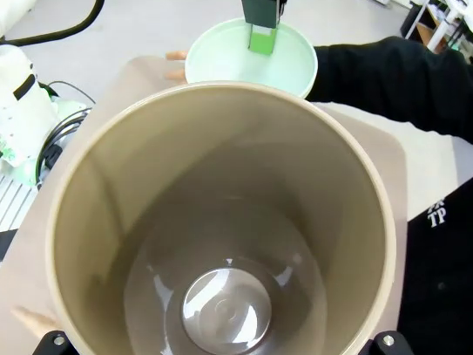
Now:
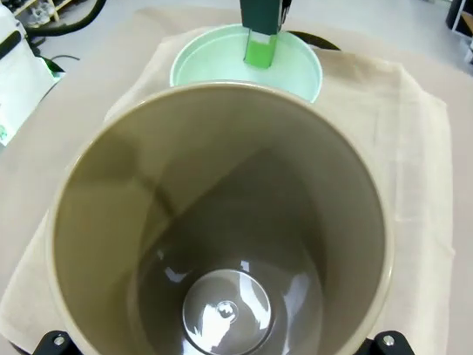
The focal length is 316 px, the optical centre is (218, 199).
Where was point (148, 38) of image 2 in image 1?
[147, 96]
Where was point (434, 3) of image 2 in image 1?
[391, 9]
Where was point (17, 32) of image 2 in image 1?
[32, 75]
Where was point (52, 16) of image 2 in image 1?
hidden
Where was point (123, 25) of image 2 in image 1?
[123, 76]
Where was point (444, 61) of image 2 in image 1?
hidden
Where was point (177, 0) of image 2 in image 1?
out of view
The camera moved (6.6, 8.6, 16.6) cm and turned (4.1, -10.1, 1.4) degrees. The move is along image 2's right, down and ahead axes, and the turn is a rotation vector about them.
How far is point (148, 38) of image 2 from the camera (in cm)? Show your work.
Match in image 1: (147, 96)
Lens distortion: too large to triangulate
Depth by eye ≈ 40.9 cm
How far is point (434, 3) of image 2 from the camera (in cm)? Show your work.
Match in image 1: (391, 9)
Lens distortion: too large to triangulate
Depth by eye ≈ 231.9 cm
